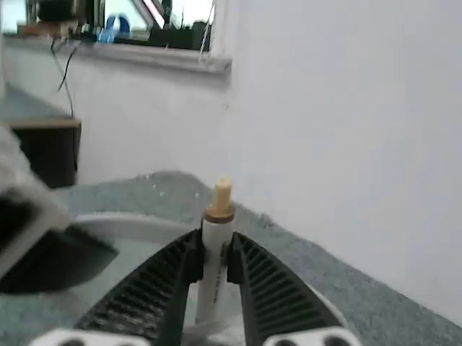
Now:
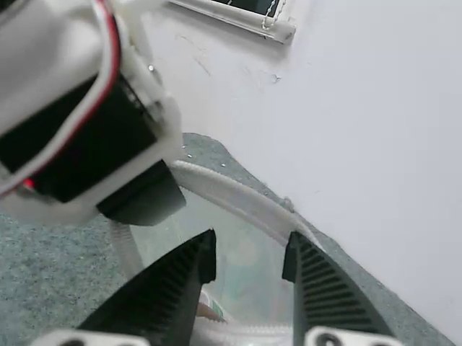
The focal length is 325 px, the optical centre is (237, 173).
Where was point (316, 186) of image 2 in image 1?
[288, 198]
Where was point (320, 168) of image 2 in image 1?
[286, 180]
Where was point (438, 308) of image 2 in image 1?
[427, 287]
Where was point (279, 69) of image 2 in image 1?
[225, 97]
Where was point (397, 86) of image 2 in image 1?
[332, 89]
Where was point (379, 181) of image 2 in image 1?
[341, 179]
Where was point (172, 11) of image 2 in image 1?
[118, 64]
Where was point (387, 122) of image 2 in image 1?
[332, 124]
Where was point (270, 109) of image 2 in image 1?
[228, 136]
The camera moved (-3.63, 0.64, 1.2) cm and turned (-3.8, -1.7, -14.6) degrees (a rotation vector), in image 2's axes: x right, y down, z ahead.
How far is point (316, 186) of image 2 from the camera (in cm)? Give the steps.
In image 1: (288, 198)
Lens distortion: small
With the camera's turn undone = (288, 198) rotated by (3.8, 1.7, 14.6) degrees = (292, 190)
Disparity in x = 292 - 316 = -24 px
Pixels from centre = 292 - 237 = 55 px
Depth = (focal length * move right - pixels from centre * move ahead) / disparity = (325 * (-3.63) - 55 * 1.2) / (-24) = (-1179.75 - 66) / (-24) = -1245.75 / (-24) = 51.9 cm
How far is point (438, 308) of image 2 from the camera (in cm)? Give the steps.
In image 1: (427, 287)
Lens distortion: small
With the camera's turn undone = (427, 287) rotated by (3.8, 1.7, 14.6) degrees = (403, 310)
Disparity in x = 403 - 438 = -35 px
Pixels from centre = 403 - 237 = 166 px
Depth = (focal length * move right - pixels from centre * move ahead) / disparity = (325 * (-3.63) - 166 * 1.2) / (-35) = (-1179.75 - 199.2) / (-35) = -1378.95 / (-35) = 39.4 cm
